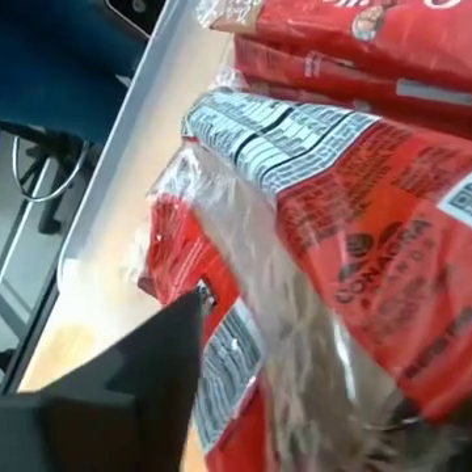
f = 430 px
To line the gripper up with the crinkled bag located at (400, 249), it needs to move 24 mm to the right.
